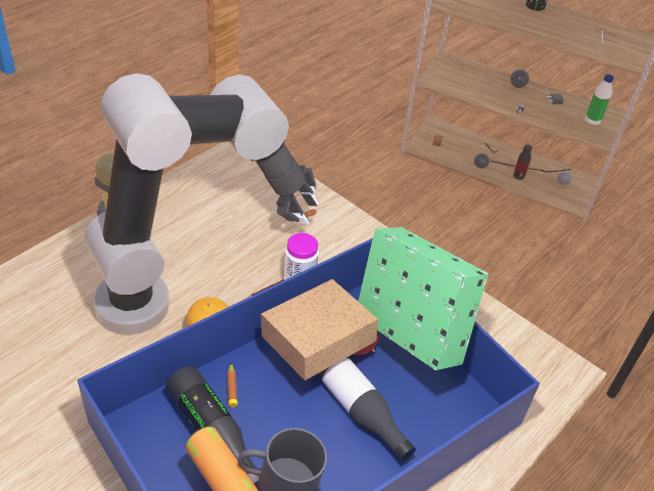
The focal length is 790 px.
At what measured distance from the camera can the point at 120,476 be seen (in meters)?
1.221

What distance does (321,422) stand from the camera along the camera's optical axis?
4.316 feet

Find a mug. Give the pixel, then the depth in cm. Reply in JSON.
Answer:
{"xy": [289, 460], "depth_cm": 120.2}

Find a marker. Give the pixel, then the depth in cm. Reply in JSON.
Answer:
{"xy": [232, 387], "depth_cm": 133.4}

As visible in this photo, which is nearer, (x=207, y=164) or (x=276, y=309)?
(x=276, y=309)

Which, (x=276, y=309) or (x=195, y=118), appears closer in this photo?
(x=195, y=118)

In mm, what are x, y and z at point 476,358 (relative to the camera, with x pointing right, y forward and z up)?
(259, 1371, -195)

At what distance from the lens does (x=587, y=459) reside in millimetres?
2162

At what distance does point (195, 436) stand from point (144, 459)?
127 millimetres

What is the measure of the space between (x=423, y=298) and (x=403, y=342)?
9.1 centimetres

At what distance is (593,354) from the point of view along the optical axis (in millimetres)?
2421

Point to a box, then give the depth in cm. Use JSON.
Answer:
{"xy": [422, 296], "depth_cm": 127.1}

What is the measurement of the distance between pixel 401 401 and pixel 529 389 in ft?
0.734

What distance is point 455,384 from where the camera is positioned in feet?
4.562

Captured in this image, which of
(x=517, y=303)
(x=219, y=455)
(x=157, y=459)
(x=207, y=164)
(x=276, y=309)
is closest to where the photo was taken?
(x=219, y=455)

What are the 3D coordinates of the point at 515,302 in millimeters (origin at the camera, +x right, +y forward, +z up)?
(606, 2547, -182)

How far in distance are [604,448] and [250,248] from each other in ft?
4.040

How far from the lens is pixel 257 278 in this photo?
1533 mm

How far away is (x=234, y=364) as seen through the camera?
1385mm

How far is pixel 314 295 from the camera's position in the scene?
1360 millimetres
